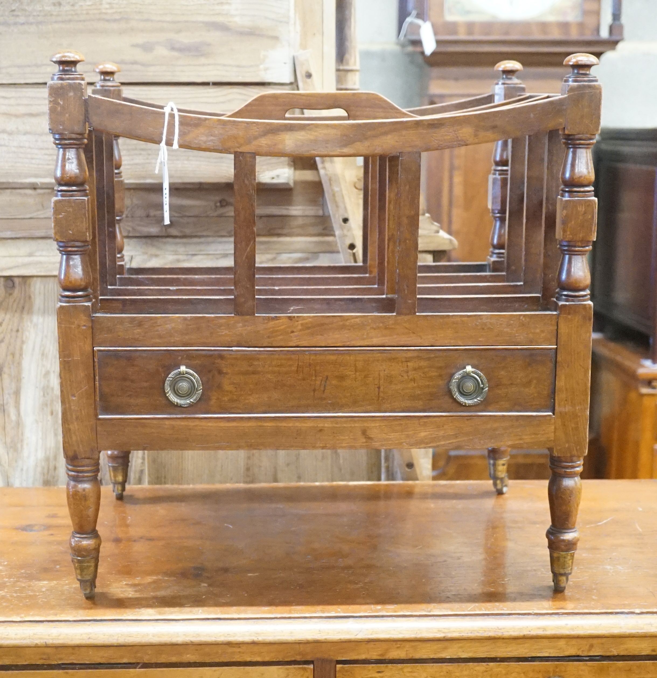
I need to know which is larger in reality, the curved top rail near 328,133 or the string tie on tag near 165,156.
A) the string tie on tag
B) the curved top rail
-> B
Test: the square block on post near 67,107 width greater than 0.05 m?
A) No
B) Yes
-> A
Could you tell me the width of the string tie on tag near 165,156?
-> 0.02 m
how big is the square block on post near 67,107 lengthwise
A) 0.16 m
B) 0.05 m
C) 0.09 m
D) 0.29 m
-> B
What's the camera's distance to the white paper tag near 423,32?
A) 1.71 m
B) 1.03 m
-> A
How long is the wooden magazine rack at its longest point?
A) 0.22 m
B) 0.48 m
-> B
